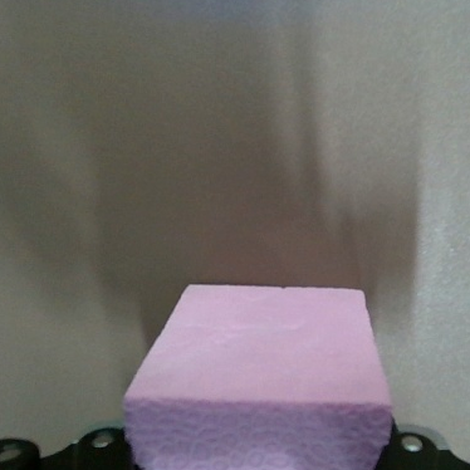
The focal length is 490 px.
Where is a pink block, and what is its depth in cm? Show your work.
Location: (259, 405)
Endpoints: (125, 405), (390, 405)
Apparent size = 390 - 125 = 265 px
Actual size ≈ 6.1 cm
Distance from the camera = focal length * actual size / apparent size = 490 * 6.1 / 265 = 11.3 cm
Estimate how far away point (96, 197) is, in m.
0.16
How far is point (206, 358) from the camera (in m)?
0.13
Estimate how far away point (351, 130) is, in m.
0.15
